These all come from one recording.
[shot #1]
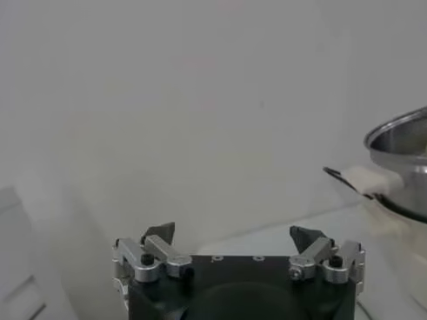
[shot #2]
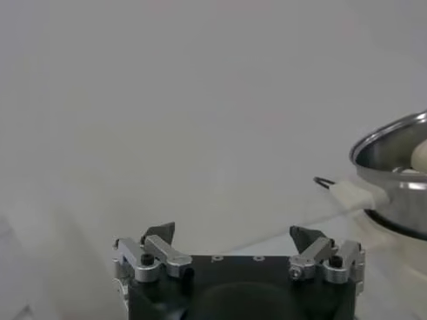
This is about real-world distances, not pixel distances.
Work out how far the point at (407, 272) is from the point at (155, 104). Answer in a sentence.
The straight-line distance between the point at (407, 272) and the point at (155, 104) is 0.535m.
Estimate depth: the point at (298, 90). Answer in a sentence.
In camera coordinates, the point at (298, 90) has a depth of 0.628m.
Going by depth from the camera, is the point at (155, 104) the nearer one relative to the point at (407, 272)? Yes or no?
no
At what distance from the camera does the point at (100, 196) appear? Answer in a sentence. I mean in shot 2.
The depth of the point at (100, 196) is 0.674m.
